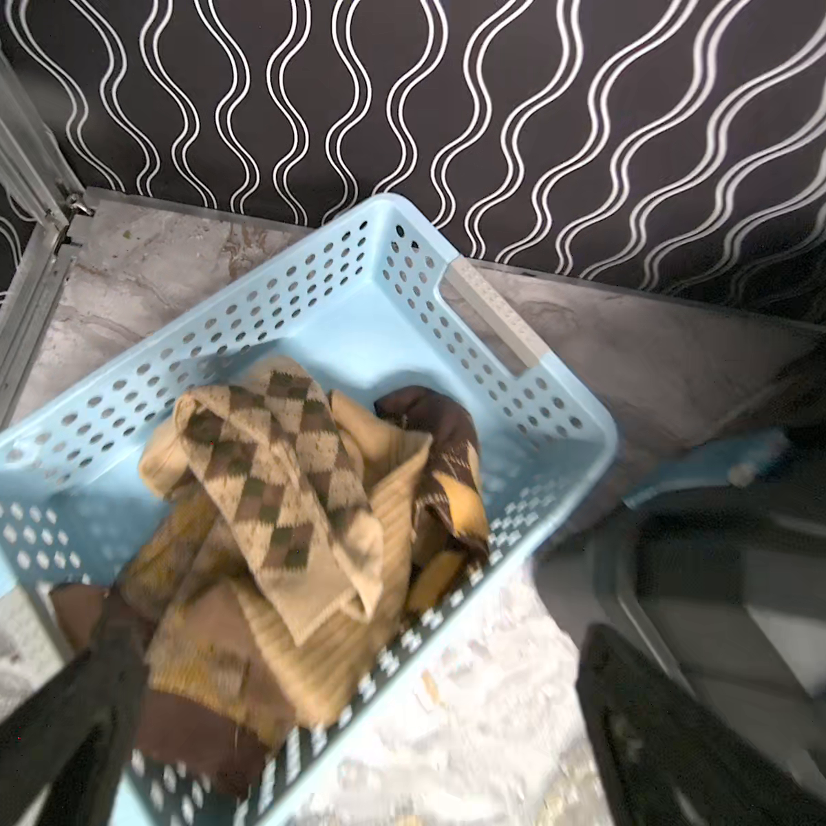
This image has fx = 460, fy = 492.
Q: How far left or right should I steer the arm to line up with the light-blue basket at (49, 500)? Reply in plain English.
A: To be in line with the light-blue basket, the fingertips should slide 18.8 cm left.
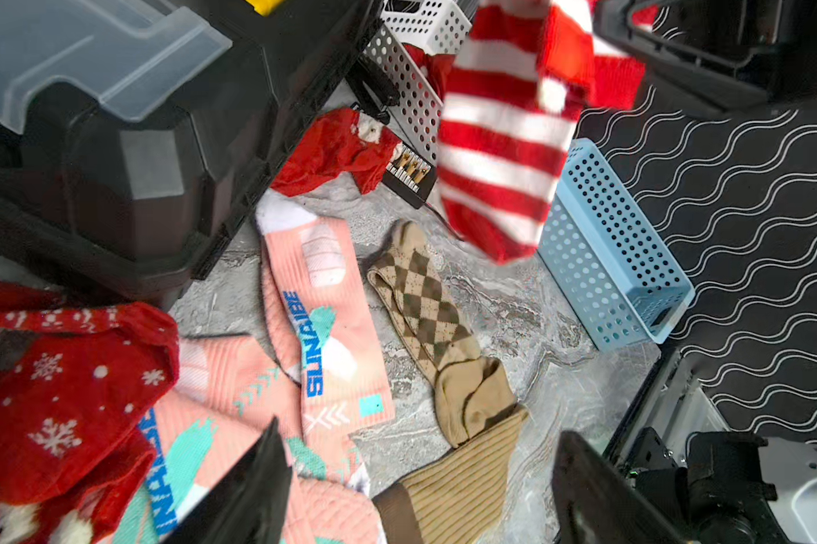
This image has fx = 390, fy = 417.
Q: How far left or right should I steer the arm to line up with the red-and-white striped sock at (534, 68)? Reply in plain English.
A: To be in line with the red-and-white striped sock at (534, 68), the fingertips should slide 5.1 cm right.
